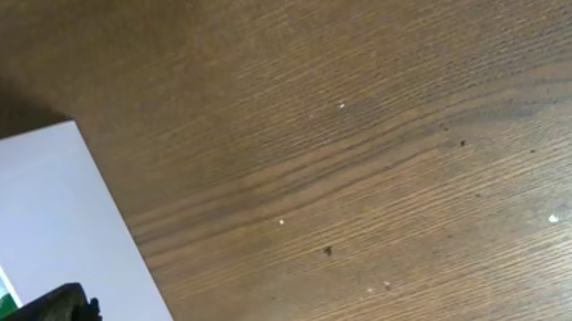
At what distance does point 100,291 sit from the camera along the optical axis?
0.273 meters

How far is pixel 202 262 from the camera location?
308 millimetres

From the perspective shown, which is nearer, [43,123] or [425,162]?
[425,162]

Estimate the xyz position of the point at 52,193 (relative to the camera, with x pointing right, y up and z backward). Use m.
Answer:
(-0.117, -0.016, -0.263)

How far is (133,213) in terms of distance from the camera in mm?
309

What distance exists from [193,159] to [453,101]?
0.150 m

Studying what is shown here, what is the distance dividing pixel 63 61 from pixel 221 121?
0.098 metres

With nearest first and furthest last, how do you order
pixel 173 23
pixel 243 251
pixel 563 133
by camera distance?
pixel 563 133 → pixel 173 23 → pixel 243 251

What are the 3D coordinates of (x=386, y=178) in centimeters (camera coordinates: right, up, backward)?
(5.6, -1.0, -27.4)

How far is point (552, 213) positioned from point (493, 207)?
1.27 inches

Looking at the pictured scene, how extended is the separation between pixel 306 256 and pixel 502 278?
11.2cm

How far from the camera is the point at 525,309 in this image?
0.909ft

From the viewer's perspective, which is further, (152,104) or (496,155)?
(152,104)

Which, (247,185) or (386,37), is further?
(247,185)

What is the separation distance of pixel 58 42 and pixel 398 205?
215mm

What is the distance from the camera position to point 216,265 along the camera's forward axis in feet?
1.007

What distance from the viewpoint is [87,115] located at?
299mm

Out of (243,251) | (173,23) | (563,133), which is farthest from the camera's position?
(243,251)

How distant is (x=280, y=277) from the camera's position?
0.988 ft

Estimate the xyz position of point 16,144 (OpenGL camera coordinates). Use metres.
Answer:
(-0.130, 0.008, -0.252)

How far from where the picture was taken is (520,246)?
26.9 centimetres

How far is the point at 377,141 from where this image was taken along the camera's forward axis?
10.62 inches

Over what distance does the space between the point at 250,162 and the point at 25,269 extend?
11.9 cm
